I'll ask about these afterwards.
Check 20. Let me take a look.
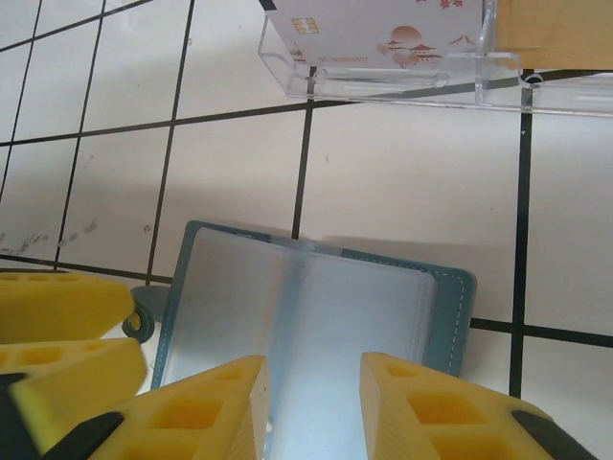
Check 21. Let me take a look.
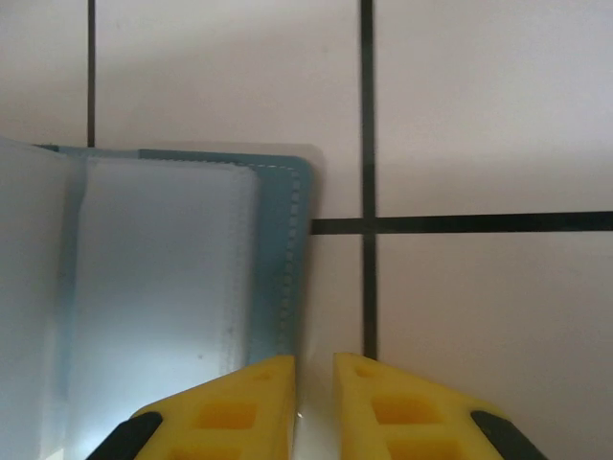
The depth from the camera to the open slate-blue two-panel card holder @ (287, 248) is 10 cm.
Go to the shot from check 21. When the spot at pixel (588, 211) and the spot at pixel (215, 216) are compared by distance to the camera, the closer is the spot at pixel (588, 211).
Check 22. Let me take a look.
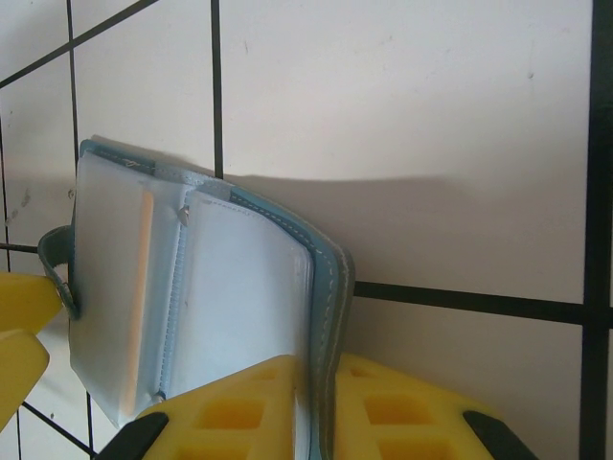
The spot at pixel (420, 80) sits 8 cm from the camera.
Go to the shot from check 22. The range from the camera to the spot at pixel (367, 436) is 6 cm.
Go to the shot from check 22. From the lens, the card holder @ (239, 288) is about 10 cm away.
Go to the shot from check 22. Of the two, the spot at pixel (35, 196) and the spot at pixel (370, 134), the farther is the spot at pixel (35, 196).
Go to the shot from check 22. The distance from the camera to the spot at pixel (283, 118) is 11 cm.
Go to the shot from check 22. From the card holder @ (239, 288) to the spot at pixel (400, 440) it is 6 cm.
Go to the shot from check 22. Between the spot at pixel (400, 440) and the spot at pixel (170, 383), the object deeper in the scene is the spot at pixel (170, 383).
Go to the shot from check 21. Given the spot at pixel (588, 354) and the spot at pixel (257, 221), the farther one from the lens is the spot at pixel (257, 221).
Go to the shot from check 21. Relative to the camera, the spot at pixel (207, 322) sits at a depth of 10 cm.
